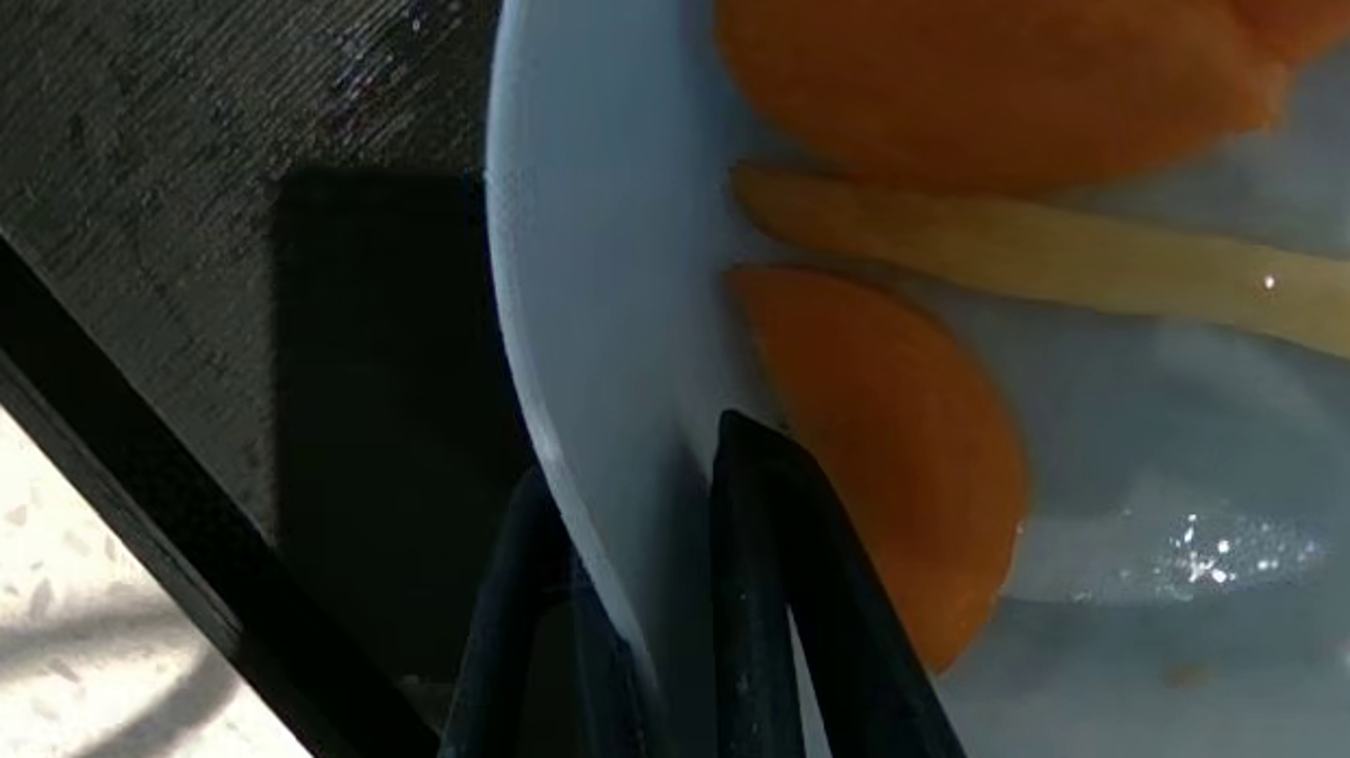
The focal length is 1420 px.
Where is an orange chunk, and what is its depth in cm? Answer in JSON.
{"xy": [892, 405], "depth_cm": 14.5}
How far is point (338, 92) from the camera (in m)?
0.157
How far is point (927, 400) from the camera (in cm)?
14.6
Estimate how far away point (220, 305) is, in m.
0.169
